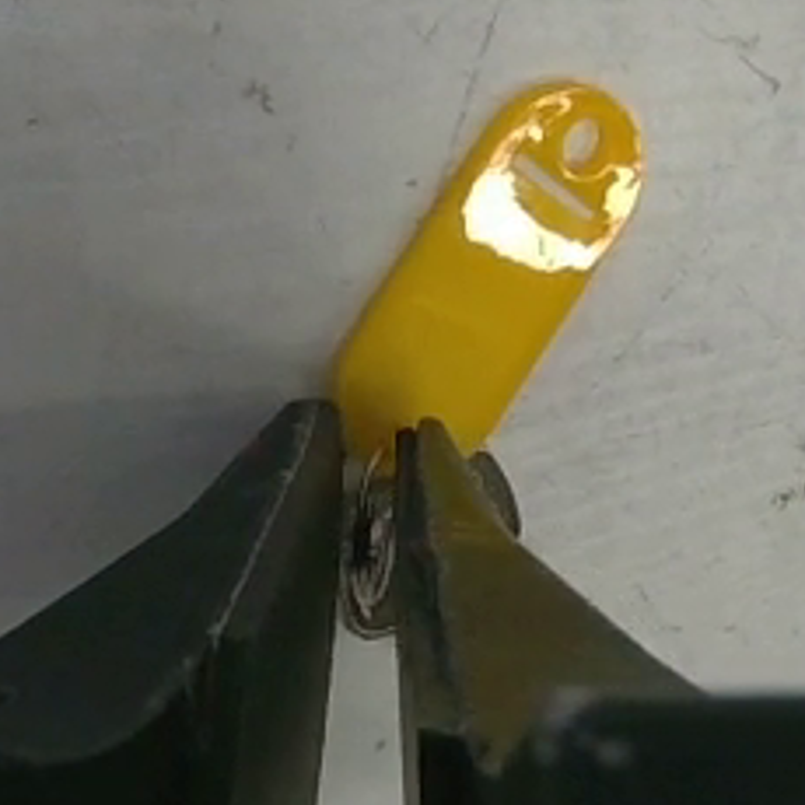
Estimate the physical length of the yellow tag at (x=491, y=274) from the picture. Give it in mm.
47

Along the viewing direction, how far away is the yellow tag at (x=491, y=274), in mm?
153

